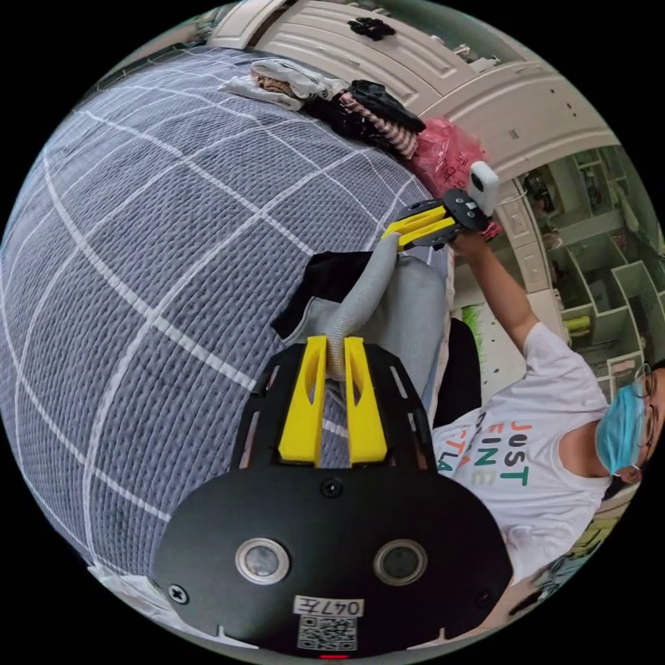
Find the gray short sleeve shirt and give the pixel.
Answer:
(412, 312)

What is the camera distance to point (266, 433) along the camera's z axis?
0.066 m

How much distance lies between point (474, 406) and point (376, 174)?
0.725 metres

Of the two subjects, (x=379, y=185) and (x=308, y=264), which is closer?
(x=308, y=264)

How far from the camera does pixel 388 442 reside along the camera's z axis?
6.5 centimetres

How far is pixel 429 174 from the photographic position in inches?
20.34

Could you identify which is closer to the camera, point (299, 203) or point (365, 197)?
point (299, 203)

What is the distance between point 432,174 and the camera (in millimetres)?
514

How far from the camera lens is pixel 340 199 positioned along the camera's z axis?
1.013 feet

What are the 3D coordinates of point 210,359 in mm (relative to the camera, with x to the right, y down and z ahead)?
(-126, 21, 172)

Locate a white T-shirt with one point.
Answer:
(540,443)

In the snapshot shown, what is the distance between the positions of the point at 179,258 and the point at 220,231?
61mm

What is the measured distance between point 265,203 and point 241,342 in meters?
0.202

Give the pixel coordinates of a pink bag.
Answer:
(447, 149)

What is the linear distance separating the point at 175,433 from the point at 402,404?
203mm

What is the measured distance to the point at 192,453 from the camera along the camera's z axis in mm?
140

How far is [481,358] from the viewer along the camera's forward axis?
3.839 ft

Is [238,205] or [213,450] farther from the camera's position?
[238,205]

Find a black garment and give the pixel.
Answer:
(332,273)

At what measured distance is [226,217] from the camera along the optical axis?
19.8cm

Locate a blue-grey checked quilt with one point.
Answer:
(159, 263)

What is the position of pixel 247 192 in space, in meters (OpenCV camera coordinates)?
(-0.127, -0.210, 0.217)
